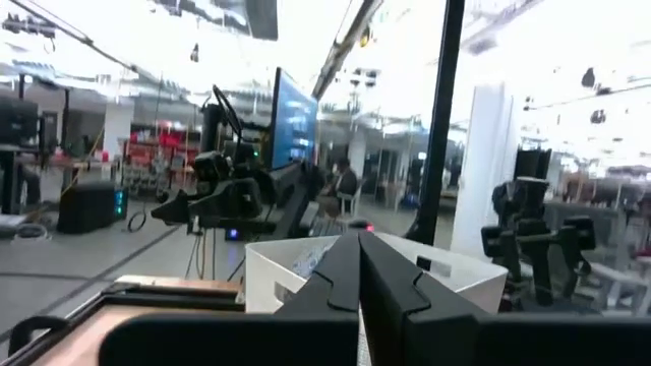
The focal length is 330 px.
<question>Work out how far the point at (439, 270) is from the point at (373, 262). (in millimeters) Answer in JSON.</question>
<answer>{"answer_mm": 638}</answer>
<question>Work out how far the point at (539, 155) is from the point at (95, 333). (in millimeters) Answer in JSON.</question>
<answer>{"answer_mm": 5282}</answer>
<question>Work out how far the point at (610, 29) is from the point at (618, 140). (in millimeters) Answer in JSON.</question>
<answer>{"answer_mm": 1405}</answer>
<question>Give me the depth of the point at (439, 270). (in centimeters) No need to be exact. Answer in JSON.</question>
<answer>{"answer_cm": 66}</answer>
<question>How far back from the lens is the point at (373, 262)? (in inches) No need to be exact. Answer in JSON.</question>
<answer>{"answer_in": 3}</answer>
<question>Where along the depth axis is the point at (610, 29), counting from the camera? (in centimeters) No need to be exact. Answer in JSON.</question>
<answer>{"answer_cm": 340}</answer>
